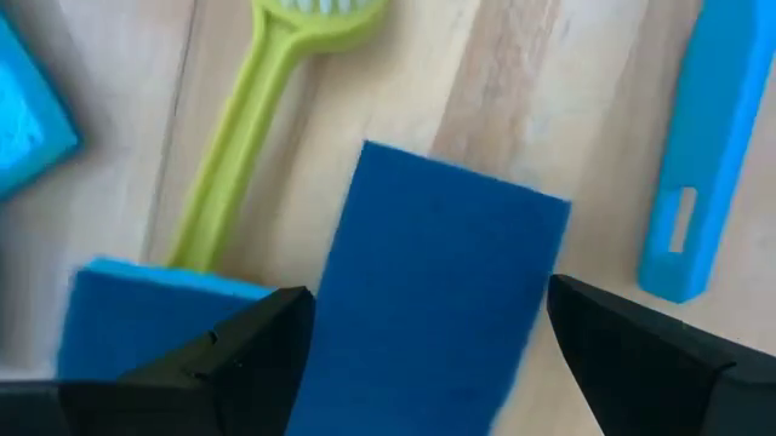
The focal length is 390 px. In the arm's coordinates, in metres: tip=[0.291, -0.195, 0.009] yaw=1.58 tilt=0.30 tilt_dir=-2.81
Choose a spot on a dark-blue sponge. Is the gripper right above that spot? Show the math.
Dark-blue sponge: at (438, 291)
Spot straight below the gripper: (427, 290)
Offset right in the image ≈ 0.003 m
Offset up in the image ≈ 0.000 m
Image right, in the arm's axes = (cos(yaw), sin(yaw)) = (cos(1.58), sin(1.58)) = (-0.009, 1.000)
Image up, in the arm's axes = (-sin(yaw), cos(yaw)) = (-1.000, -0.009)
Move = offset right * image right + offset up * image up = 0.003 * (-0.009, 1.000) + 0.000 * (-1.000, -0.009) = (0.000, 0.003) m
New position = tip + move = (0.291, -0.195) + (0.000, 0.003) = (0.291, -0.192) m
Distance to move = sqrt(0.000^2 + 0.003^2) = 0.003 m
Lined up (within 0.02 m)? 0.003 < 0.02, so yes
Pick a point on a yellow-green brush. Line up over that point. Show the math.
Yellow-green brush: at (243, 144)
Spot straight below the gripper: (427, 290)
Offset right in the image ≈ -0.059 m
Offset up in the image ≈ 0.043 m
Image right, in the arm's axes = (cos(yaw), sin(yaw)) = (cos(1.58), sin(1.58)) = (-0.009, 1.000)
Image up, in the arm's axes = (-sin(yaw), cos(yaw)) = (-1.000, -0.009)
Move = offset right * image right + offset up * image up = -0.059 * (-0.009, 1.000) + 0.043 * (-1.000, -0.009) = (-0.042, -0.059) m
New position = tip + move = (0.291, -0.195) + (-0.042, -0.059) = (0.249, -0.254) m
Distance to move = sqrt((-0.042)^2 + (-0.059)^2) = 0.072 m
Lined up to begin with (within 0.02 m)? 0.072 >= 0.02, so no
